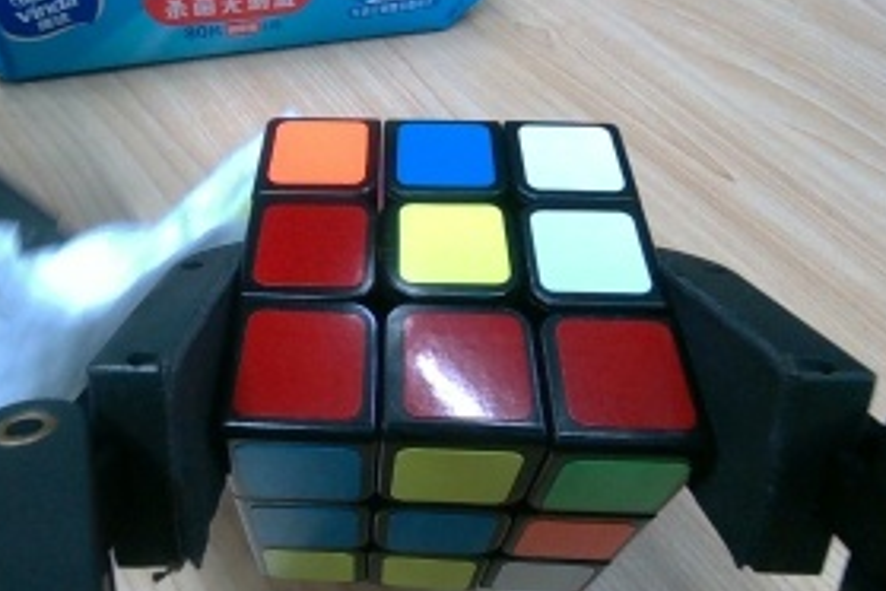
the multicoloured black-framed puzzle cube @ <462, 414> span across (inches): 1.9
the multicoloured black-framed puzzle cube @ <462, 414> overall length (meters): 0.069
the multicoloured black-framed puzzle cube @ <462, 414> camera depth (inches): 2.8
